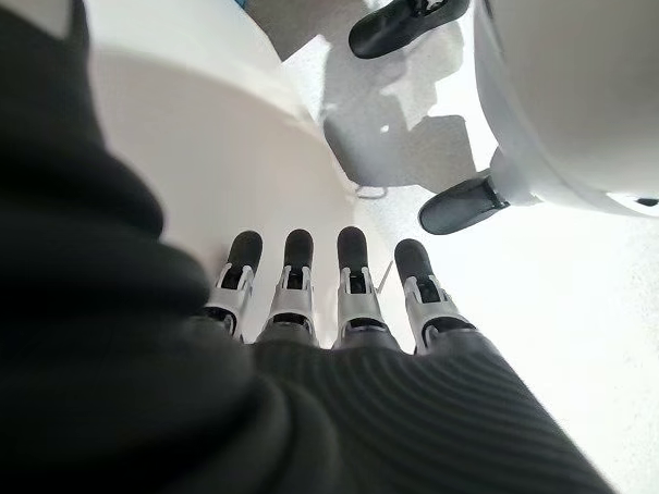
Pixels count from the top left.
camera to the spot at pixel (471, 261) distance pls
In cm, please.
53.0 centimeters

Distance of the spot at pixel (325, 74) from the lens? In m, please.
0.540 meters

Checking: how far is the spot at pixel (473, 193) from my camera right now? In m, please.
0.463 meters

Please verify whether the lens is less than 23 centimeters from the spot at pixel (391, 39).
no

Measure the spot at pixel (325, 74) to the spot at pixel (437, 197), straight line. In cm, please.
27.3 centimeters

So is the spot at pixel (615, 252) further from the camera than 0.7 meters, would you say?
no

